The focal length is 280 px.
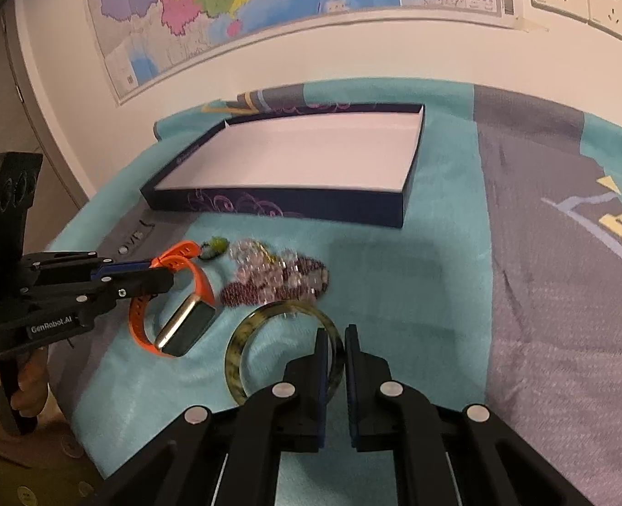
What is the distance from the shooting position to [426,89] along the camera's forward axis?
0.313 meters

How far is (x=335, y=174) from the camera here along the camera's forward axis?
0.255 meters

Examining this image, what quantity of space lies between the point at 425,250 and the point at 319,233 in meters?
0.077

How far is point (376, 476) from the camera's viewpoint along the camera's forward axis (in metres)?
0.090

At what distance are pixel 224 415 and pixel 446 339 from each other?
0.111m

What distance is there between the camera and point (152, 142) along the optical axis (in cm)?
67.3

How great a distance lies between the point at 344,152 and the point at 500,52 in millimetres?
268

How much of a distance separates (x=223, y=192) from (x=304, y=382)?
193mm

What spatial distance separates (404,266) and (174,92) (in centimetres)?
63.5

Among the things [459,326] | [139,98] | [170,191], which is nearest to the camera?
[459,326]

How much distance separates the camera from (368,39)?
30.9cm

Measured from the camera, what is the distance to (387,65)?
0.327m

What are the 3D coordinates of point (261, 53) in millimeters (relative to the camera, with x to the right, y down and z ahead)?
(-91, -341, 386)

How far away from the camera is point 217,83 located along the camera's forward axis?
46.0 cm

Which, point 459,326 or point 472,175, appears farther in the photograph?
point 472,175

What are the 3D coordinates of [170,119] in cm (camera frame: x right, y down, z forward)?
(-33.6, -31.6, 54.9)

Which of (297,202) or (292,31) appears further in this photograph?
(292,31)

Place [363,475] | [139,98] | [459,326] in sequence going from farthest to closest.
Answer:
[139,98]
[459,326]
[363,475]

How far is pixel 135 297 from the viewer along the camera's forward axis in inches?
6.45

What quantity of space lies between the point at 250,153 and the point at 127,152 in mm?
730

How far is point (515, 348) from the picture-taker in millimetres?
110

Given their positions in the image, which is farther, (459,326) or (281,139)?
(281,139)

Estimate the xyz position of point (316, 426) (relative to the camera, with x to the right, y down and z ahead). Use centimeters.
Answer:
(0.1, 4.4, 6.2)
